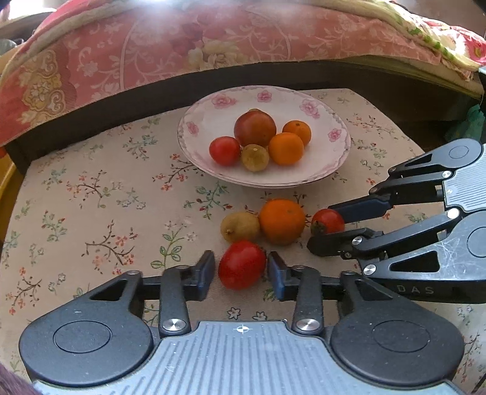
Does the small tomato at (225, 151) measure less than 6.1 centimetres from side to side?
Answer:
yes
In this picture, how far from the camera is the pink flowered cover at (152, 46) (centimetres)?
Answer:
22.8
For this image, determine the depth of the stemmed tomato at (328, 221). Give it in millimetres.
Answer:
161
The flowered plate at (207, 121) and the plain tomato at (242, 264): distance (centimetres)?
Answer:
18.1
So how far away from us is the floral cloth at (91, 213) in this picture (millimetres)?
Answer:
191
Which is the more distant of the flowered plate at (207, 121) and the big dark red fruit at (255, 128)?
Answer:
flowered plate
